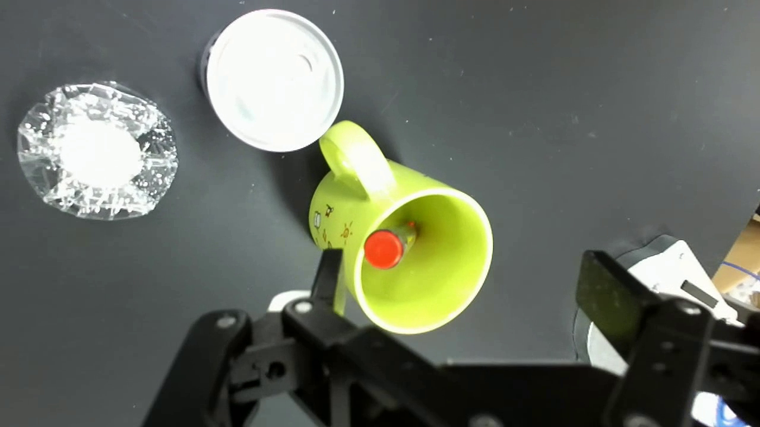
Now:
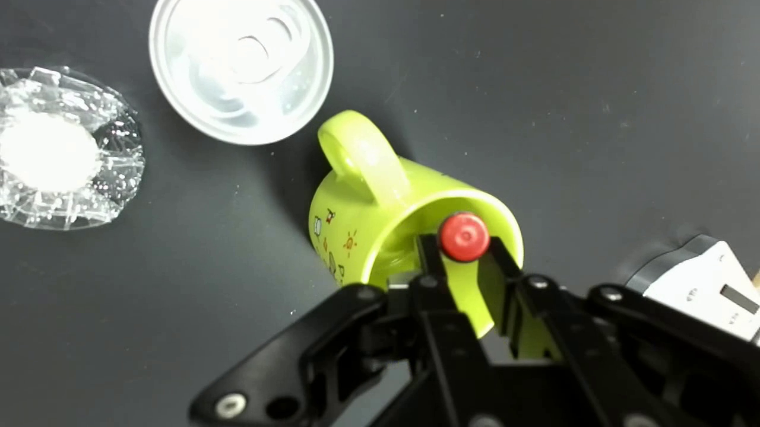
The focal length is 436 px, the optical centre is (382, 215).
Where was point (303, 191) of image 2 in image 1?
[305, 189]
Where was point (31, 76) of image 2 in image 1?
[89, 90]
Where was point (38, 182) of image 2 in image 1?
[90, 179]
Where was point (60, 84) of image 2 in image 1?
[113, 97]
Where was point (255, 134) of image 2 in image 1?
[280, 143]
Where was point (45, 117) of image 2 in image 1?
[99, 125]
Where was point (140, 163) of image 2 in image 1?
[174, 164]
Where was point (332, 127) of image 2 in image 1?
[332, 135]
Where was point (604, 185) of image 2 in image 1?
[574, 188]
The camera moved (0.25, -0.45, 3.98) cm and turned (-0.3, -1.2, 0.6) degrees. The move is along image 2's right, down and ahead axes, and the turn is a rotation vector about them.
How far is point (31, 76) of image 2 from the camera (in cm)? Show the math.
In image 1: (89, 90)
Lens distortion: small
With the camera's turn undone = (89, 90) rotated by (0.3, 1.2, -0.6) degrees = (100, 92)
Disparity in x = 100 - 31 = 69 px
Pixels from centre = 100 - 382 = -282 px
Depth = (focal length · move right - pixels from centre · move ahead) / disparity = (436 · 0.25 - (-282) · 3.98) / 69 = (109 - (-1122.36)) / 69 = 1231.36 / 69 = 17.8 cm
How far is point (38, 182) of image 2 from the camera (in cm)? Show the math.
In image 1: (90, 179)
Lens distortion: small
With the camera's turn undone = (90, 179) rotated by (0.3, 1.2, -0.6) degrees = (103, 180)
Disparity in x = 103 - 38 = 65 px
Pixels from centre = 103 - 382 = -279 px
Depth = (focal length · move right - pixels from centre · move ahead) / disparity = (436 · 0.25 - (-279) · 3.98) / 65 = (109 - (-1110.42)) / 65 = 1219.42 / 65 = 18.8 cm
